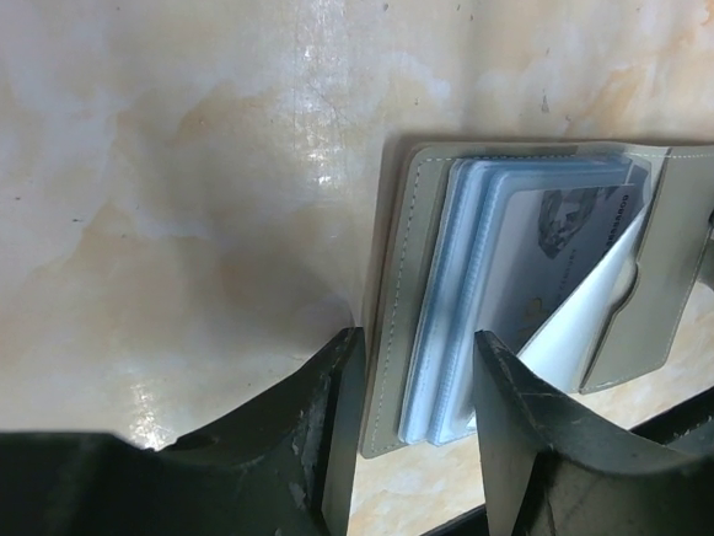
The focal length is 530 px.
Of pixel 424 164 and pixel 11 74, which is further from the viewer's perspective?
pixel 424 164

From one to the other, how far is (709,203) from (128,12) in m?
0.208

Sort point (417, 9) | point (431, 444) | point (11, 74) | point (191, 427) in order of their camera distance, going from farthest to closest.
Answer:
point (431, 444)
point (191, 427)
point (417, 9)
point (11, 74)

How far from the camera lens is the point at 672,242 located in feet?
0.641

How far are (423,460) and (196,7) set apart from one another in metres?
0.163

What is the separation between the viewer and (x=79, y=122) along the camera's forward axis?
0.326 ft

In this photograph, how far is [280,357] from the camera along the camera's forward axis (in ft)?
0.473

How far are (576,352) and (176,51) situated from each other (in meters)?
0.166

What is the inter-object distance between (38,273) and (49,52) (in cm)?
4.1

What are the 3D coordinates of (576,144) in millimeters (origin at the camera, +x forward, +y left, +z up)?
(156, -67, 38)

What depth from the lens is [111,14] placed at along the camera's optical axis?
9.4 cm

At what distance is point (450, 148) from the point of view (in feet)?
0.444

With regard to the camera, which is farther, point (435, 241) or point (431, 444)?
point (431, 444)

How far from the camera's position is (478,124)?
0.137 metres

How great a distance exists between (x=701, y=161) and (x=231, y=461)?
195 mm

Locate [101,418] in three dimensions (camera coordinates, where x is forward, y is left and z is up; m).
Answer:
(0.129, 0.059, -0.035)

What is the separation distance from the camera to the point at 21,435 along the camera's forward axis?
36 mm

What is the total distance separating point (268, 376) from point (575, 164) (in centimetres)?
10.7

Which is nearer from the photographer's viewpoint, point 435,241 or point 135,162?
point 135,162

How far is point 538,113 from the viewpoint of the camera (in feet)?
0.475

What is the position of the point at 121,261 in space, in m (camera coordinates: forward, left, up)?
(0.114, 0.048, 0.001)

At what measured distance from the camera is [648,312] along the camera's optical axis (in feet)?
0.690

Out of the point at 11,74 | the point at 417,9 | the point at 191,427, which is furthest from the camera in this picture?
the point at 191,427
